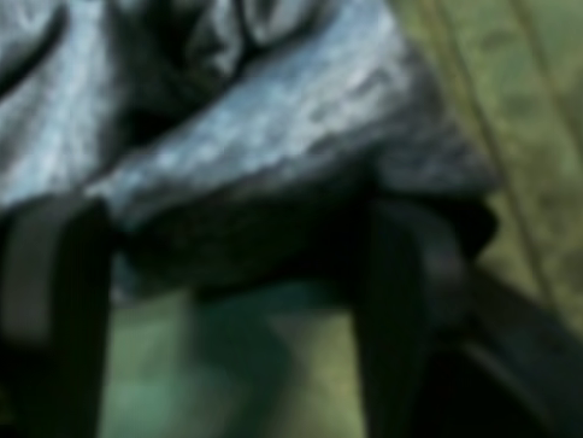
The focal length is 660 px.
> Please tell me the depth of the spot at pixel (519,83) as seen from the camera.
About 128 mm.
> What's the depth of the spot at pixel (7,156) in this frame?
About 131 mm.
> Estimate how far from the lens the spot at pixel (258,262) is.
About 113 mm.
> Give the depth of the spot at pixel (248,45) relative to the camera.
About 122 mm.
